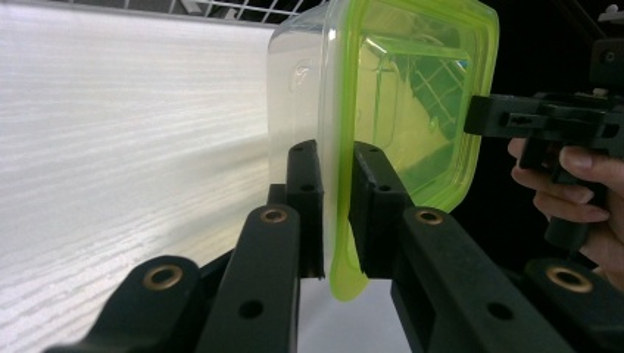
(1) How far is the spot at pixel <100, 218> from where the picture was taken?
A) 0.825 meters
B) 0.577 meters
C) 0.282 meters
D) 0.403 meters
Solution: C
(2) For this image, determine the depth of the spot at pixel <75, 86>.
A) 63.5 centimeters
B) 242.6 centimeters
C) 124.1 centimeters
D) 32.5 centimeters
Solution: D
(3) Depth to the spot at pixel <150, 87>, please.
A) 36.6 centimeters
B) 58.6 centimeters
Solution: A
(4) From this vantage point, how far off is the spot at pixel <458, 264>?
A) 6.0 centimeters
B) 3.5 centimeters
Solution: A
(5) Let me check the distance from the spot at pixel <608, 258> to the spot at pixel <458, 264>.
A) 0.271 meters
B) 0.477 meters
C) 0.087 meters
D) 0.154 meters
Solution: A
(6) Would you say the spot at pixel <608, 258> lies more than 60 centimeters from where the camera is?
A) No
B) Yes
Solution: A
